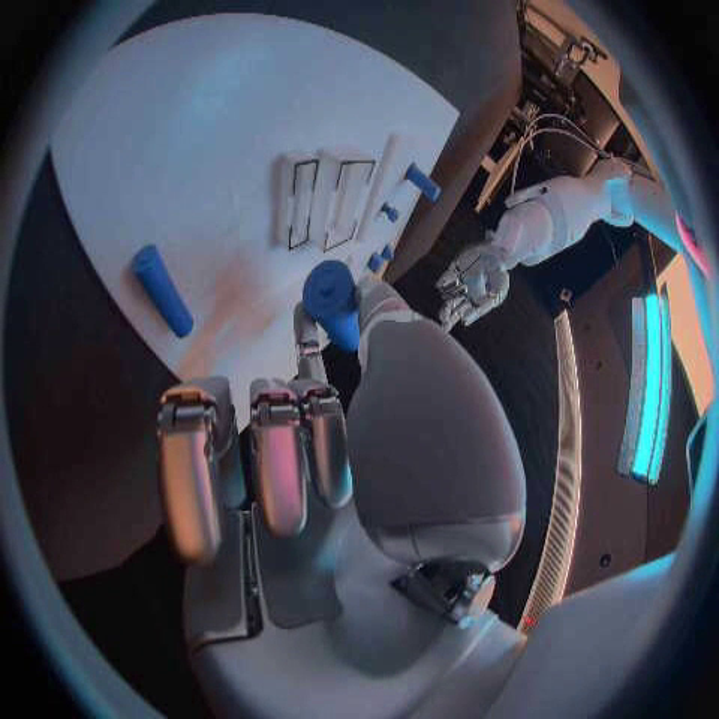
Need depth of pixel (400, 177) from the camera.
Approx. 7.8 inches

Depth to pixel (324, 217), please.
Approx. 5.6 inches

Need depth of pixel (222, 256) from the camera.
Approx. 4.3 inches

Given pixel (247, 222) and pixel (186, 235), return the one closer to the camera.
Pixel (186, 235)

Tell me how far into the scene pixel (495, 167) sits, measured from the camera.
Approx. 38.3 inches

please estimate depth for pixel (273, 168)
Approx. 3.8 inches

